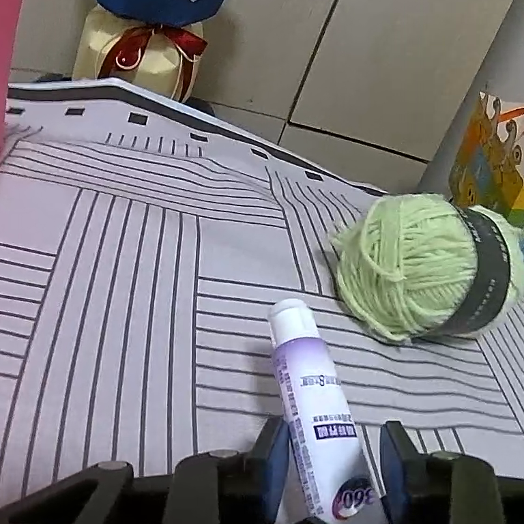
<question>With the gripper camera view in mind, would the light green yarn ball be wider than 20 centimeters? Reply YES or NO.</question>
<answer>NO.</answer>
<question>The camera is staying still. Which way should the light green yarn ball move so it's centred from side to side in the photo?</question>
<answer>left</answer>
